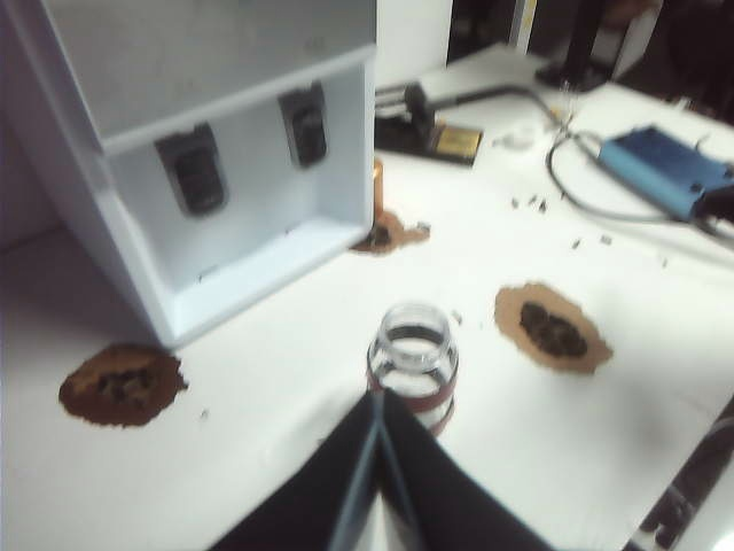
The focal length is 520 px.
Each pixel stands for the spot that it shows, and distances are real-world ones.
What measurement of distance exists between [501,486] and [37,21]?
41.7 cm

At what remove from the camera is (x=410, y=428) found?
0.09 metres

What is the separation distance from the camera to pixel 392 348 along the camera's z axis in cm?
32.3

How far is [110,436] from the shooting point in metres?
0.42

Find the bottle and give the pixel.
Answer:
(413, 346)

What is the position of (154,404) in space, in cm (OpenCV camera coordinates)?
(-18.8, 10.8, 44.2)

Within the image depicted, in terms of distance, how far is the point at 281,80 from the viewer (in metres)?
0.37

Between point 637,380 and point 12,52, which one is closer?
point 12,52

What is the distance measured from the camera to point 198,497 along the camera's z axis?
1.280 feet

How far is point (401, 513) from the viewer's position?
79mm

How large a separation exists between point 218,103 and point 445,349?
0.725 ft

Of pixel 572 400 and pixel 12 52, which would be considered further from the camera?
pixel 572 400

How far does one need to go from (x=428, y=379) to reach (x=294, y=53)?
0.24 meters

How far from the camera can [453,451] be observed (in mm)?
413

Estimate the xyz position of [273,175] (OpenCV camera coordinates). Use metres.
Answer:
(-0.098, -0.096, 0.492)

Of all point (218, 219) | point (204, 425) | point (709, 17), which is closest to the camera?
point (204, 425)

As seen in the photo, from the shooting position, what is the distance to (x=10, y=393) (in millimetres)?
452

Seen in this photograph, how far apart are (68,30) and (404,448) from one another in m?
0.30
